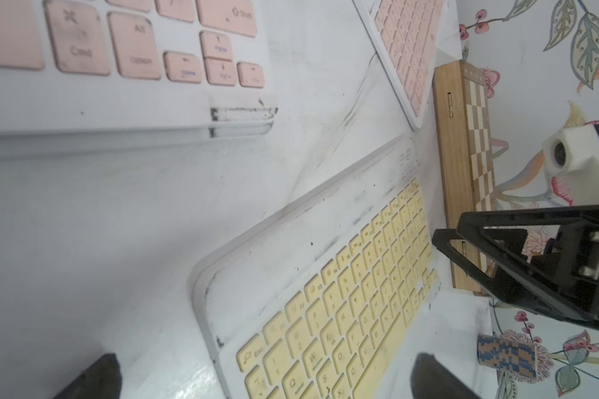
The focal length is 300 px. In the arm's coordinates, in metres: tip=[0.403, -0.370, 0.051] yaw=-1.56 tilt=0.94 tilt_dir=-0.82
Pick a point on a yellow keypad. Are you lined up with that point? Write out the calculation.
Yellow keypad: pixel (313, 364)
Going straight down, the gripper lands at: (205, 345)
Gap right in the picture ~ 0.066 m
Gap up in the picture ~ -0.024 m
Picture right, in the arm's axes = (cos(yaw), sin(yaw)) = (cos(-1.56), sin(-1.56)) = (0.011, -1.000)
Picture up, in the arm's axes = (-sin(yaw), cos(yaw)) = (1.000, 0.011)
Move = gap right * picture right + gap up * picture up = 0.066 * (0.011, -1.000) + (-0.024) * (1.000, 0.011) = (-0.023, -0.066) m
New position = tip + move = (0.403, -0.370) + (-0.023, -0.066) = (0.380, -0.436) m
Length of the move = sqrt((-0.023)**2 + (-0.066)**2) = 0.070 m
Lined up (within 0.02 m)? 0.070 >= 0.02, so no
